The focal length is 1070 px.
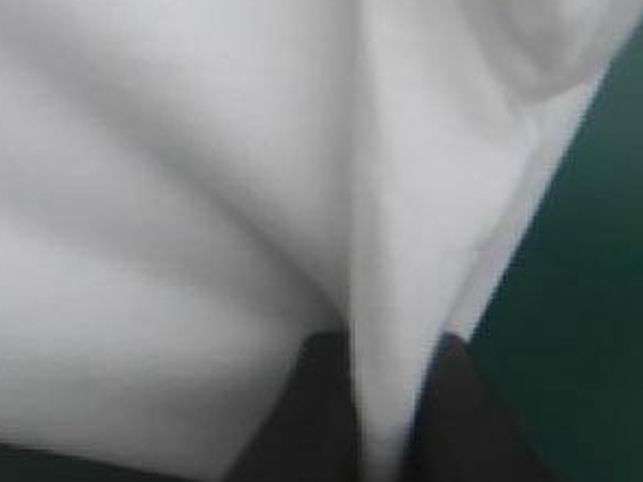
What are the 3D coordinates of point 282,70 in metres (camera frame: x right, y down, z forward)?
(-0.004, -0.018, 0.113)

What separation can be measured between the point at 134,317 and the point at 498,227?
1.60 inches

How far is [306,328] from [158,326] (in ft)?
0.053

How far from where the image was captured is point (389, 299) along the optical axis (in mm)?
112

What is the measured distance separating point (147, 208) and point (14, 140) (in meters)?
0.016

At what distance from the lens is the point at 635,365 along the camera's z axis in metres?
0.135

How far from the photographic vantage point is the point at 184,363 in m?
0.121

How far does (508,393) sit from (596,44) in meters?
0.048

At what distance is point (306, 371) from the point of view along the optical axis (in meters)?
0.109

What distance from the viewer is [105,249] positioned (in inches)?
4.70

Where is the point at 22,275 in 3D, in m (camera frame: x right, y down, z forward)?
(-0.032, 0.004, 0.120)

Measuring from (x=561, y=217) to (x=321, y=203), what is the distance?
33 millimetres

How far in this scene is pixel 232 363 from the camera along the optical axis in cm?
12.1

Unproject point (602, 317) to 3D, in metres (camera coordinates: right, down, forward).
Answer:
(0.035, 0.009, 0.134)

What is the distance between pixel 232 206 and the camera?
0.116 metres

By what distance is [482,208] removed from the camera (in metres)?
0.113

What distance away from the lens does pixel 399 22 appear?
0.361 feet

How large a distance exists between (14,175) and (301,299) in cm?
3.4
